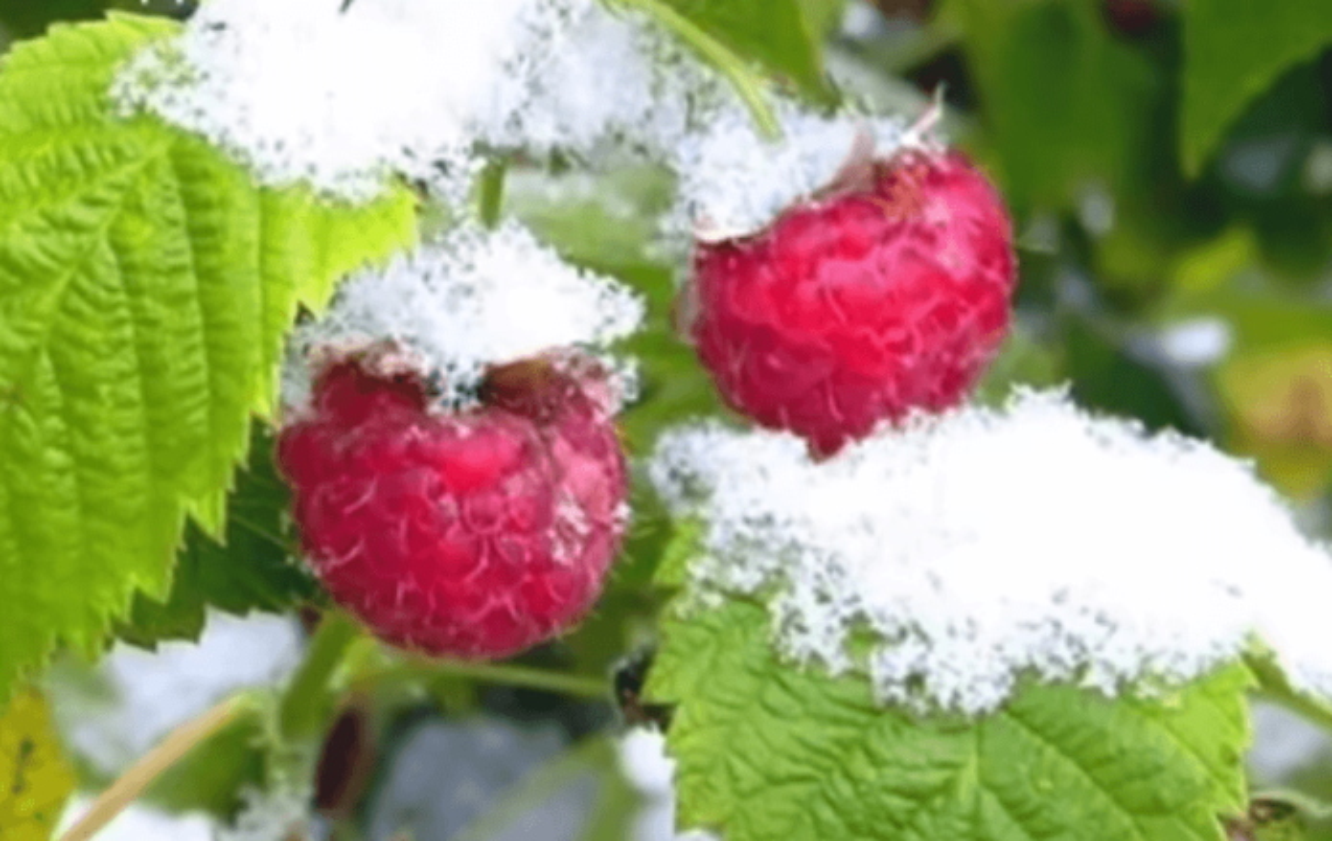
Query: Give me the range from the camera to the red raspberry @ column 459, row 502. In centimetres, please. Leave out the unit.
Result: 21.5
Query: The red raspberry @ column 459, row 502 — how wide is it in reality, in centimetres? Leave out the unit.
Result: 1.8
